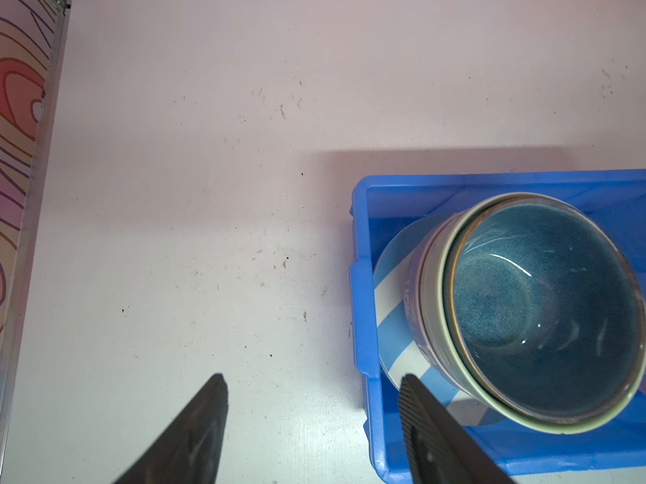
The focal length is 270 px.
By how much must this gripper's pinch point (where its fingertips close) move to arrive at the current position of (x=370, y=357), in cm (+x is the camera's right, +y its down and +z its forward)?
(4.4, 4.1, 13.6)

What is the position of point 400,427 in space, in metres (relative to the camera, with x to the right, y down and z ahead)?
(0.077, 0.175, 0.279)

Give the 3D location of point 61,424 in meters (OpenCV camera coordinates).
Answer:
(-0.286, 0.187, 0.288)

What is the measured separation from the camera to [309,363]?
0.318m

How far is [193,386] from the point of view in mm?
305

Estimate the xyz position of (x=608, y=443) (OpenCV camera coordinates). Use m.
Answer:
(0.245, 0.162, 0.244)

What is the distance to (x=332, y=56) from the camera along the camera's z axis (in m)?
0.398

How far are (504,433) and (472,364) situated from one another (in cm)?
14.6

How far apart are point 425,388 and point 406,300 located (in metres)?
0.158

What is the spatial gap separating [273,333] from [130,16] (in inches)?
18.79

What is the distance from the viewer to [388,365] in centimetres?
27.3

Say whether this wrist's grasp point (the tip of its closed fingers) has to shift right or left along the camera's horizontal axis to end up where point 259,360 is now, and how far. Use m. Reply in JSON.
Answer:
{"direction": "left", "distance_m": 0.070}

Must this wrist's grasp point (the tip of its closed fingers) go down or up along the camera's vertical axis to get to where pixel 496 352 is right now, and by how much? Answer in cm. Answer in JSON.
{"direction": "down", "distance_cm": 3.8}

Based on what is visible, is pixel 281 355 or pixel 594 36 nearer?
pixel 281 355

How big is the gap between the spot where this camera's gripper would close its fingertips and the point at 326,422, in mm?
256

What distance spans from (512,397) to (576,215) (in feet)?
0.434

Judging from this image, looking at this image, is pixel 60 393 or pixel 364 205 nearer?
pixel 364 205

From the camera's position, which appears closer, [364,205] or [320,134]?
[364,205]

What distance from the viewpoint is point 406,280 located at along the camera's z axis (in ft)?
0.801

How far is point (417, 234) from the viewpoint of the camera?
11.92 inches

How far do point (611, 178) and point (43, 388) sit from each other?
2.083ft

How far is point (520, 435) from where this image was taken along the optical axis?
25.8 cm

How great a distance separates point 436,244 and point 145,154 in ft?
1.205

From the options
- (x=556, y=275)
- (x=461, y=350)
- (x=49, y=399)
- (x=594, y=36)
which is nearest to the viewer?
(x=461, y=350)

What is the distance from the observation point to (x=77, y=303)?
31.0 cm

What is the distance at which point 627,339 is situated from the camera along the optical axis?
0.648 feet

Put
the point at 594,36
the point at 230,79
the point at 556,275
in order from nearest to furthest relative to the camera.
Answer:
1. the point at 556,275
2. the point at 230,79
3. the point at 594,36
